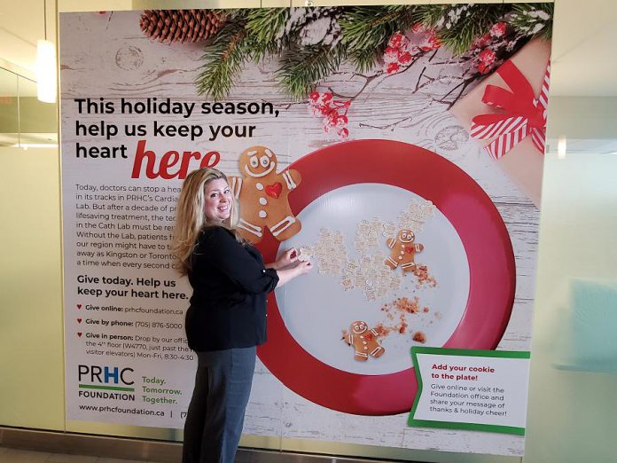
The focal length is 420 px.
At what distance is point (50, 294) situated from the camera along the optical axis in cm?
203

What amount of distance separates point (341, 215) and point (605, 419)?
1484 mm

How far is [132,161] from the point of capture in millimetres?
1819

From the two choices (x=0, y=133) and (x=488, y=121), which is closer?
(x=488, y=121)

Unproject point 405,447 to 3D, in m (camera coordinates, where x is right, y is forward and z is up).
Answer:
(0.43, 1.83, -0.95)

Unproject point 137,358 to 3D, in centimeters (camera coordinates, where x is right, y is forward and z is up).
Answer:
(-77, 190, -58)

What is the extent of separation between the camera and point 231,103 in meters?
1.76

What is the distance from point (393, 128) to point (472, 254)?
0.62 m

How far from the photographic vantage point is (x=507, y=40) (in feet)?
5.40

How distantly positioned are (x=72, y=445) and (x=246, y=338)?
1.27 metres

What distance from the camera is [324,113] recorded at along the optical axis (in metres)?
1.73

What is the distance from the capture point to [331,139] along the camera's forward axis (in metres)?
1.73

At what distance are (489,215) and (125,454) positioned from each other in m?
2.01

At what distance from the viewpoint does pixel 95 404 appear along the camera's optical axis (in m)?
1.94

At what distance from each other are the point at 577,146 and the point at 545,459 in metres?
1.40

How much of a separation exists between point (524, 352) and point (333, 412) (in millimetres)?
843

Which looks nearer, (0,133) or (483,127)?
(483,127)

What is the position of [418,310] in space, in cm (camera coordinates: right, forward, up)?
(47, 177, -34)

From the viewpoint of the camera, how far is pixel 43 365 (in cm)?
206

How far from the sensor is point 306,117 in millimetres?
1739
